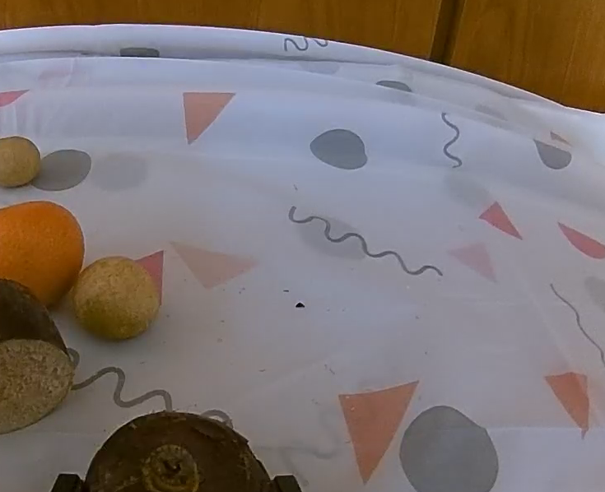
(1) i need the depth for the surface at (510, 294)
Roughly is fine. Don't use digits.
Solution: twenty-one centimetres
(2) closest to cam between the surface at (581, 201) and the surface at (206, 41)?
Solution: the surface at (581, 201)
(3) Estimate how far the surface at (258, 94) lies from the surface at (510, 294) in the physical scene. Roughly is fine. Don't use digits.
Solution: fifteen centimetres
